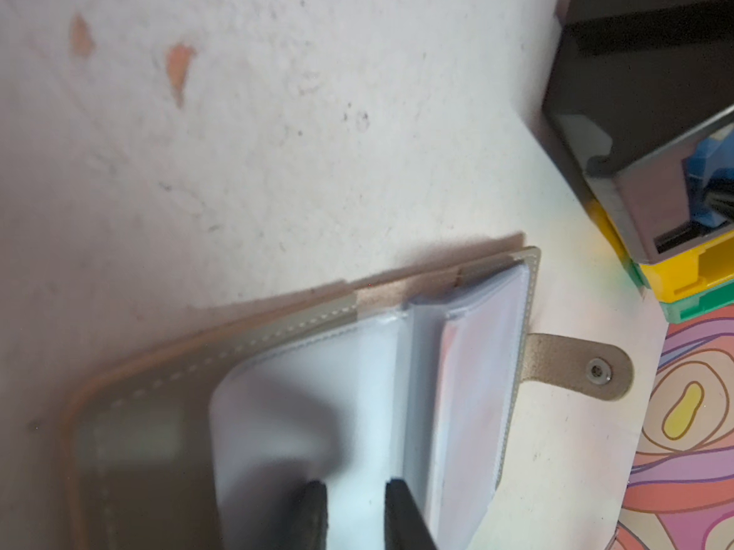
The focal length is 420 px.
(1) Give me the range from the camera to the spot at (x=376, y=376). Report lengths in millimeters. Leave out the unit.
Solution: 103
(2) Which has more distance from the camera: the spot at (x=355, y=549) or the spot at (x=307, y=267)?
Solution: spot at (x=355, y=549)
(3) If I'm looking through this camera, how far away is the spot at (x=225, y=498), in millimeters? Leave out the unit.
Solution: 79
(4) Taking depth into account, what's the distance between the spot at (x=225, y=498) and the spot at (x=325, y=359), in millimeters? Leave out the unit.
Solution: 31
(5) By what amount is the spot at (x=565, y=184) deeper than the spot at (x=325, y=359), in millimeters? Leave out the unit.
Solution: 96
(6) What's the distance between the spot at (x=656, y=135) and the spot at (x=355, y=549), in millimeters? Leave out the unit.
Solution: 137
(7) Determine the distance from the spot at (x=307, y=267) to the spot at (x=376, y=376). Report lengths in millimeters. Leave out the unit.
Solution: 34
